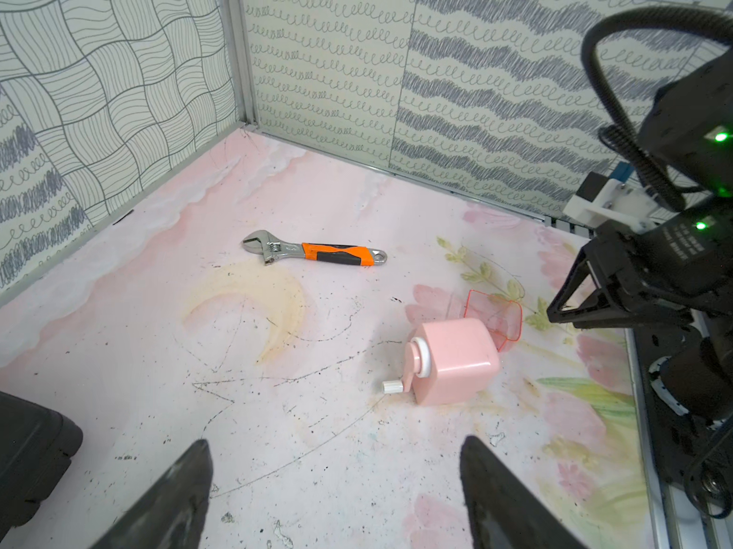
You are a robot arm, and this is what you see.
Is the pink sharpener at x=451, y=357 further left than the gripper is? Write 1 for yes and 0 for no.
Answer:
0
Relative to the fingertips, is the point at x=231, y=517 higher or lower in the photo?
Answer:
lower
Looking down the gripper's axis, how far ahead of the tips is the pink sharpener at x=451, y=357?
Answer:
15.9 centimeters
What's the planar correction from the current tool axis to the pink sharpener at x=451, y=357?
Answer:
10.2 centimeters right, 10.1 centimeters down
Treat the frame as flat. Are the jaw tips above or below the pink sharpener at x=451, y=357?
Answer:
below
